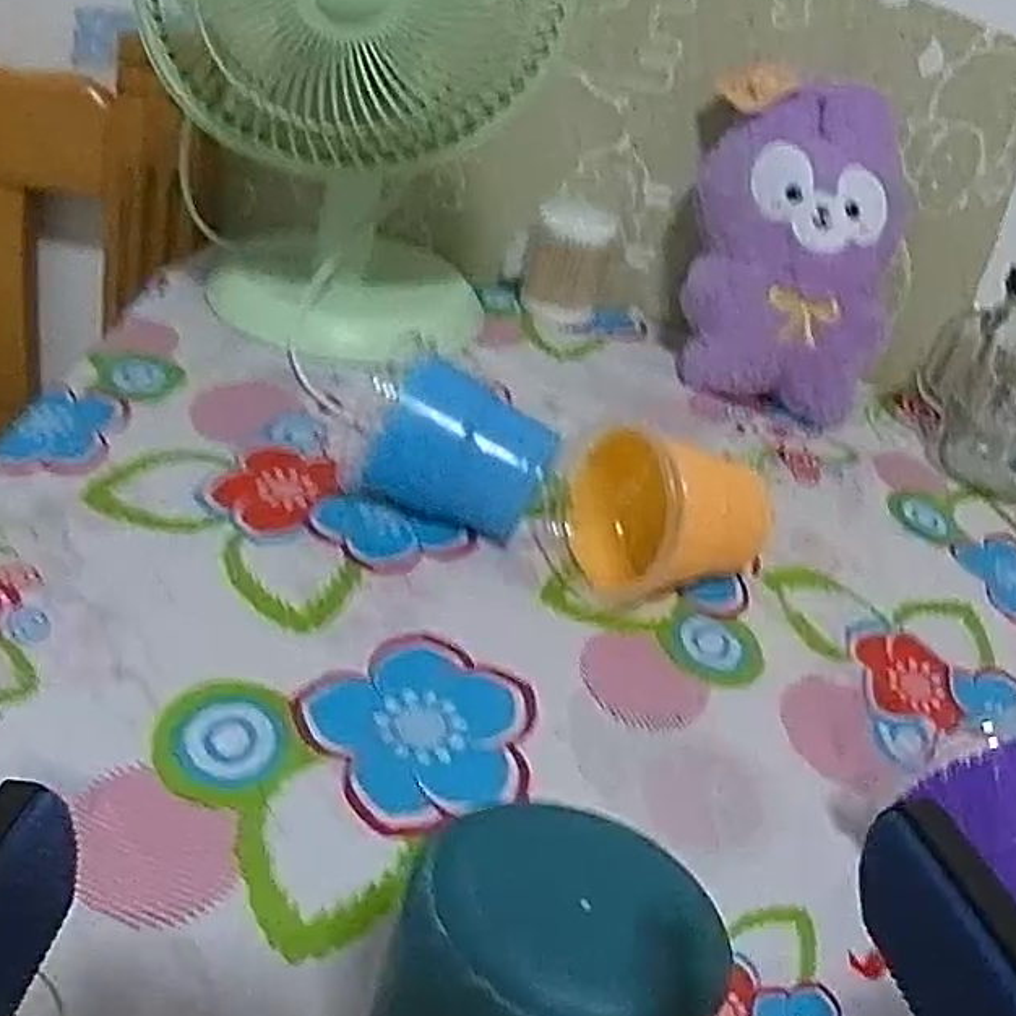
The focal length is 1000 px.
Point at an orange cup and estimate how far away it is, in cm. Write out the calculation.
Location: (664, 507)
Edges: (563, 527), (767, 486)
Apparent span = sqrt((767 - 563)^2 + (527 - 486)^2) = 208 px
True span: about 9.3 cm
Distance from the camera = focal length * true span / apparent span = 1000 * 9.3 / 208 = 44.7 cm
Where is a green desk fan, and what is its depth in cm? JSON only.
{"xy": [356, 28], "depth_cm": 42.0}
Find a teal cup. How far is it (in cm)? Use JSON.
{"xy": [534, 1003], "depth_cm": 15.5}
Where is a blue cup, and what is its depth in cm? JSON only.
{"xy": [453, 442], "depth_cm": 41.9}
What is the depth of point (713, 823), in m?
0.332
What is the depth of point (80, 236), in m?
0.706
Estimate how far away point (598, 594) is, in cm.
42.8
